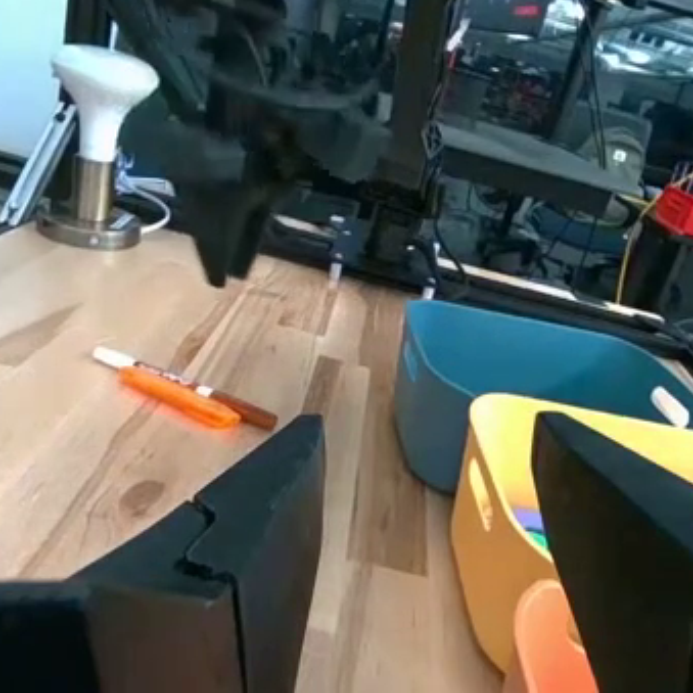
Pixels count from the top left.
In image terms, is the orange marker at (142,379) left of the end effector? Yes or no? Yes.
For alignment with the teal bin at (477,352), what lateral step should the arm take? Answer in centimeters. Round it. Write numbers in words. Right seven centimetres.
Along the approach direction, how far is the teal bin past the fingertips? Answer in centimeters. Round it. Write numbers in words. Thirty-seven centimetres.
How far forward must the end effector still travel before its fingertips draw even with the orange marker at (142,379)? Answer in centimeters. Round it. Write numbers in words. Thirty centimetres.
